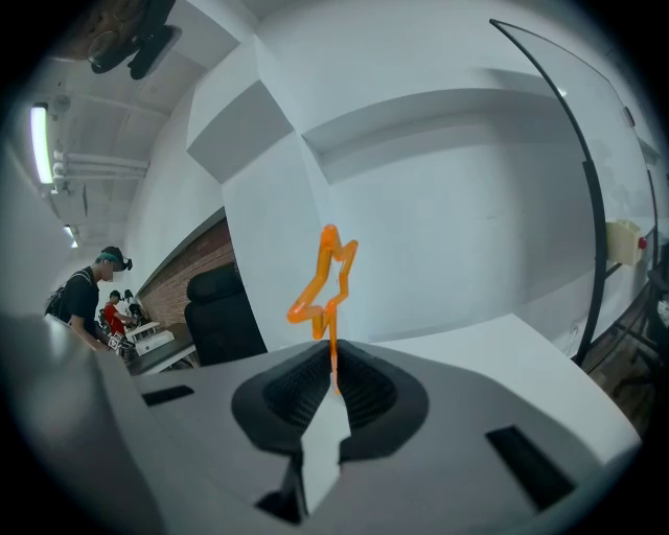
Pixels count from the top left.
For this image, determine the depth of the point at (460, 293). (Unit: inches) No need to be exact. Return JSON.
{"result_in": 20}
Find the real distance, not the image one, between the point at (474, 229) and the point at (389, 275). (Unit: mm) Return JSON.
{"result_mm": 360}
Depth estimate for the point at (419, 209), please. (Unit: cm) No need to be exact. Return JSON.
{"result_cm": 50}
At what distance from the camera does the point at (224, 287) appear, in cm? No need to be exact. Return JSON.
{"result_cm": 70}
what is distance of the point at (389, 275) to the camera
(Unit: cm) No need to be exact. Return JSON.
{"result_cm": 58}
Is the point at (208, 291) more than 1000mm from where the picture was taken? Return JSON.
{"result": false}
